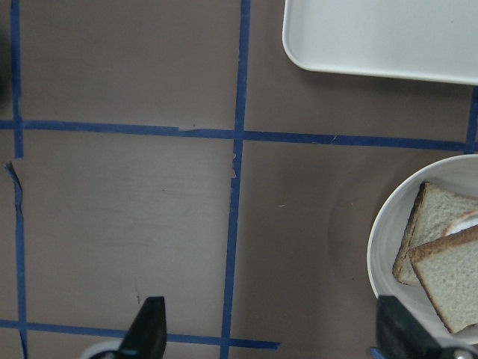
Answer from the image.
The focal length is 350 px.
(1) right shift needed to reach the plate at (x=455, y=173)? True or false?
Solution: true
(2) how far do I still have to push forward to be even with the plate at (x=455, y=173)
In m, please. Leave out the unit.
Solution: 0.174
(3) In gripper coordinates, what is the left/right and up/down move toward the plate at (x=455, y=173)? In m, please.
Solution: right 0.193; up 0.046
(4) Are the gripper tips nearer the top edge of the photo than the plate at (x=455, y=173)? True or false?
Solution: false
